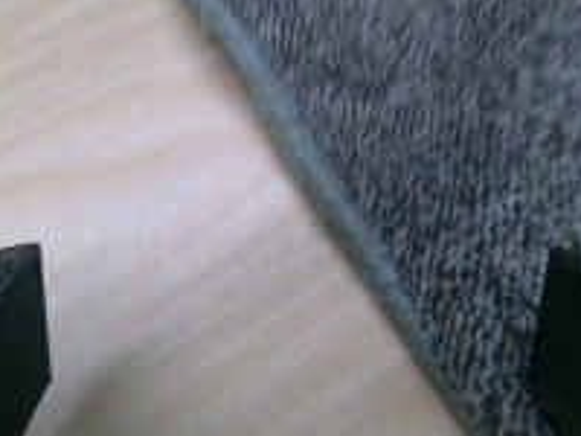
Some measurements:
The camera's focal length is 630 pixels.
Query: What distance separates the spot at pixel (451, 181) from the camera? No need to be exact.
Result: Estimated at 11 centimeters.
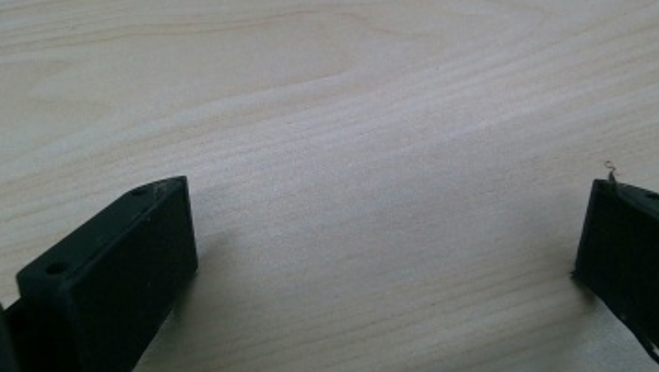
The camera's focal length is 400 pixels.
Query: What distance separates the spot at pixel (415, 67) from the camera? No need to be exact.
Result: Estimated at 12 centimeters.
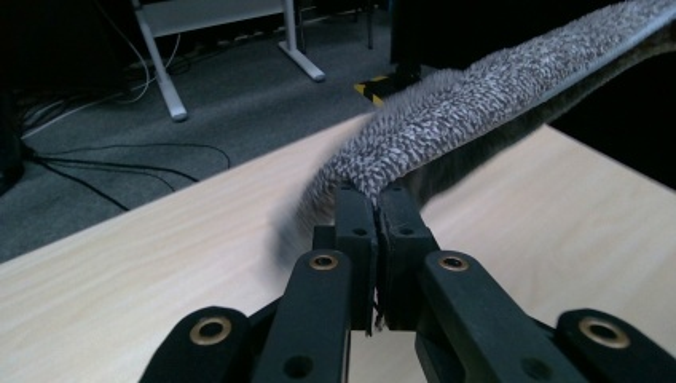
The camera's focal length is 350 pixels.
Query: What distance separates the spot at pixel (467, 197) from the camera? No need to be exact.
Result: Estimated at 45 centimeters.
